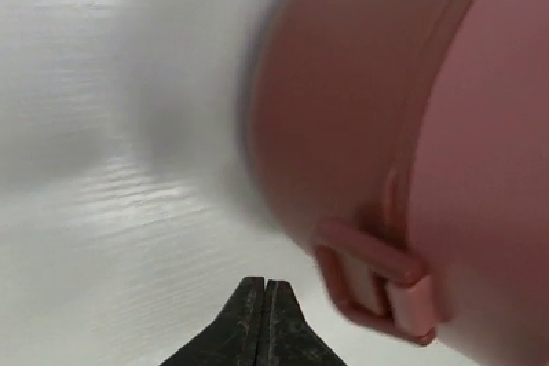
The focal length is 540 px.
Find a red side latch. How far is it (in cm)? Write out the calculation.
Pixel: (376, 282)
Opposite edges: (315, 254), (437, 315)
Apparent span = √((437 - 315)² + (315 - 254)²) = 136 px
True span ≈ 3.9 cm
Distance = focal length × true span / apparent span = 540 × 3.9 / 136 = 15.5 cm
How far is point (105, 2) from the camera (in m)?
0.170
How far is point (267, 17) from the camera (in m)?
0.203
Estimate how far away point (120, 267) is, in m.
0.203
